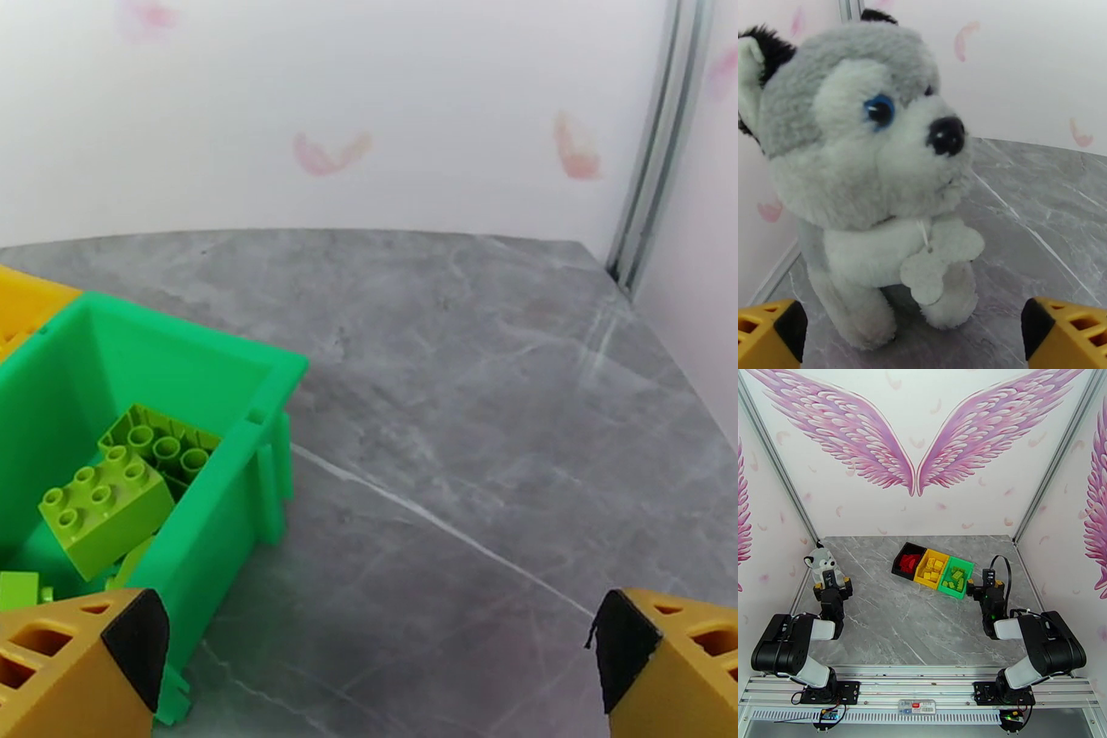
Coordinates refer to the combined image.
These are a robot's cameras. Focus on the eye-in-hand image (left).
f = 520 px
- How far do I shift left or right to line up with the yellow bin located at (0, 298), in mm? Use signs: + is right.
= -217
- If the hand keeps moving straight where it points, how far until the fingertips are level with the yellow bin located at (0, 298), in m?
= 0.164
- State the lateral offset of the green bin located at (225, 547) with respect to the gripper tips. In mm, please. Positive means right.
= -56
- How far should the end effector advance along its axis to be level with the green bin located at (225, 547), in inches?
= 2.6
